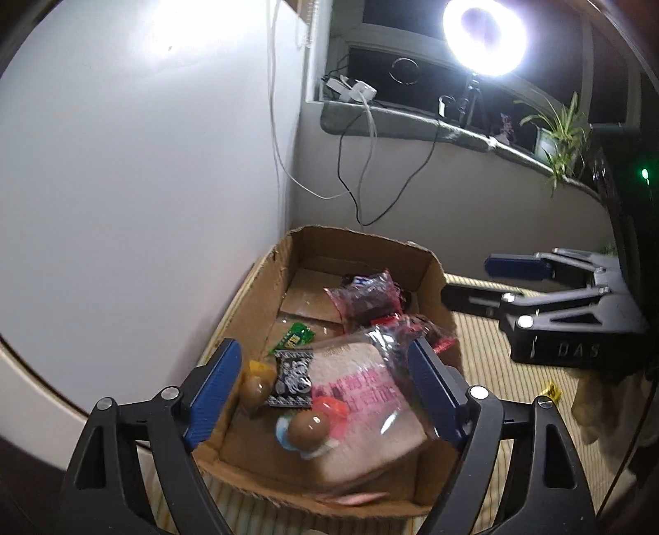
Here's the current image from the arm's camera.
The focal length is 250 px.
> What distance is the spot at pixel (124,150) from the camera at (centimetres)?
That's 10.3 cm.
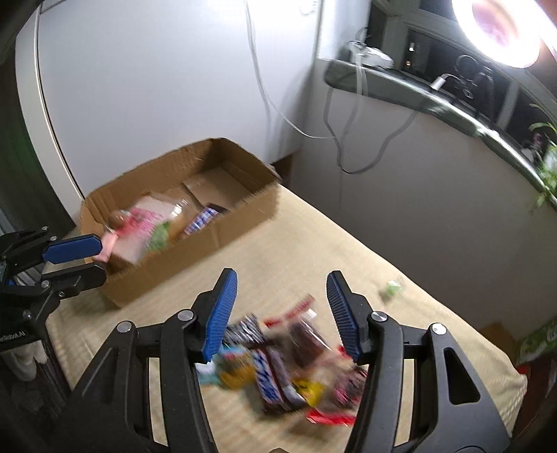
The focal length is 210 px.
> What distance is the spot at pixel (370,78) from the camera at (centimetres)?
That's 40.8 cm.
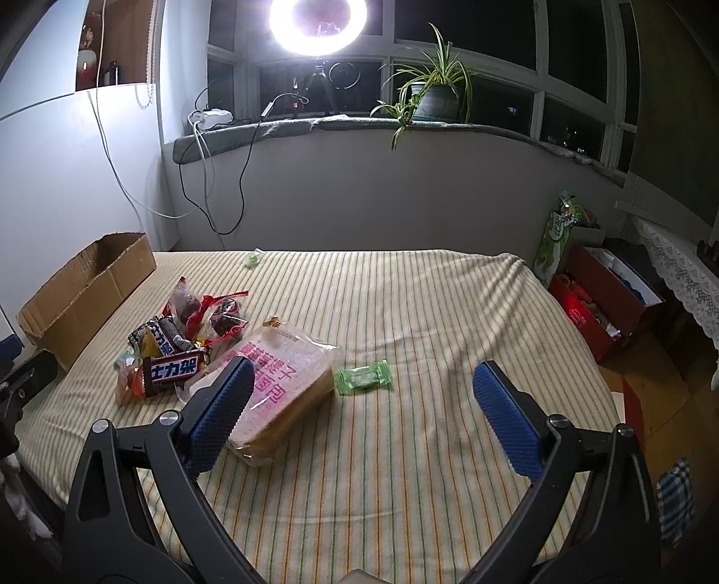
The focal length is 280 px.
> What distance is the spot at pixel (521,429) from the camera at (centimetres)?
That's 6.5 cm.
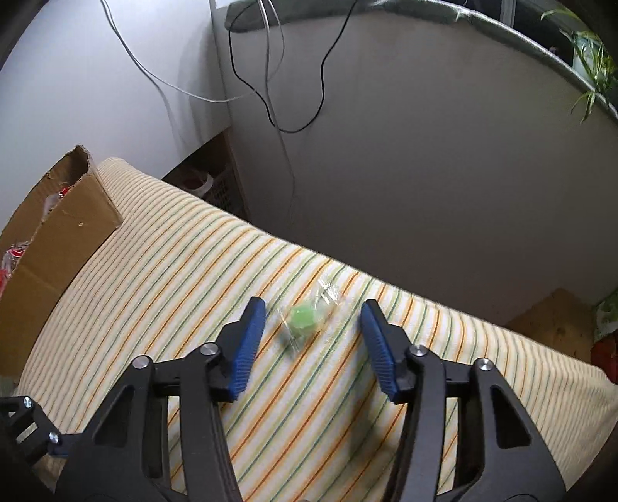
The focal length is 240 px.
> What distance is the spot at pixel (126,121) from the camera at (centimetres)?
That's 28.9 cm.
